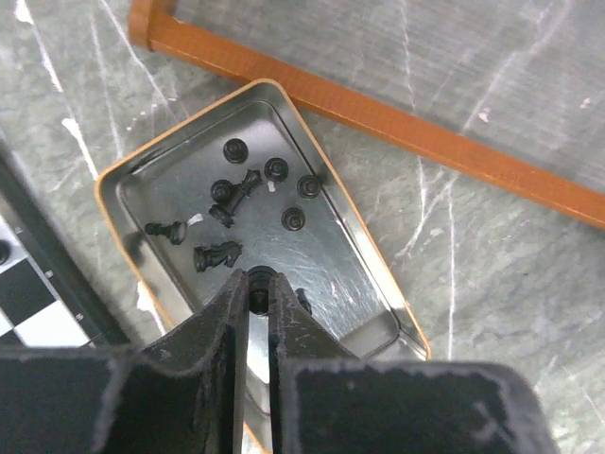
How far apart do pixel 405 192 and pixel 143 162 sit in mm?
175

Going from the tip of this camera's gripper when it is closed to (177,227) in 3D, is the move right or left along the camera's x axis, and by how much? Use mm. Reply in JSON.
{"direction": "left", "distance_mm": 64}

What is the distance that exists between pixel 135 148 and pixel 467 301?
0.251 metres

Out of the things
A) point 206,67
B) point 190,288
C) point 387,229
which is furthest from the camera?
point 387,229

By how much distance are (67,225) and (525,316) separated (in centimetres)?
32.5

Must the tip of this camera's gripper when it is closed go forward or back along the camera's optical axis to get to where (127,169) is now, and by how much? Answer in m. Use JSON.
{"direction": "forward", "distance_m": 0.088}

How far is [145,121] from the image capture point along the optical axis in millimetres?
256

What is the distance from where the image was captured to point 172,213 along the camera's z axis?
25.9 centimetres

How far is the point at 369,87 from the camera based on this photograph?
0.276 metres

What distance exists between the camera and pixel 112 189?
0.779ft

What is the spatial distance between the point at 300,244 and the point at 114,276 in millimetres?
124

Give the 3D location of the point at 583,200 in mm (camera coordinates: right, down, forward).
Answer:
(186, -17, 279)

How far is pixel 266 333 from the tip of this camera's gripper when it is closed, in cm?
13.8

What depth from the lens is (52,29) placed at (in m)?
0.244

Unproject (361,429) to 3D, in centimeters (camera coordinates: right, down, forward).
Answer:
(0.4, 1.5, 3.1)

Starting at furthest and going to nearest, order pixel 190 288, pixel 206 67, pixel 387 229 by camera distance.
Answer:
1. pixel 387 229
2. pixel 190 288
3. pixel 206 67

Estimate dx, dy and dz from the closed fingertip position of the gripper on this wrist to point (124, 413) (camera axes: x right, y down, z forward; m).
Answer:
(0.000, -0.002, -0.115)

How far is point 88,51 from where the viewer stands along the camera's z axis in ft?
0.813

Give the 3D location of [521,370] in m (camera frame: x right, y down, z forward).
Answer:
(0.162, 0.106, 0.309)

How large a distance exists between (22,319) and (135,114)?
0.144m

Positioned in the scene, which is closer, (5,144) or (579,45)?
(5,144)

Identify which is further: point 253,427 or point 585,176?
point 585,176

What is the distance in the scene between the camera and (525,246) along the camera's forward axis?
0.303 m

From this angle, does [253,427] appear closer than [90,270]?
No

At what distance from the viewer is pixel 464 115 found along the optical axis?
0.288 metres

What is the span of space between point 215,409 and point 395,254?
0.241m

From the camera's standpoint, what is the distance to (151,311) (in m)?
0.265
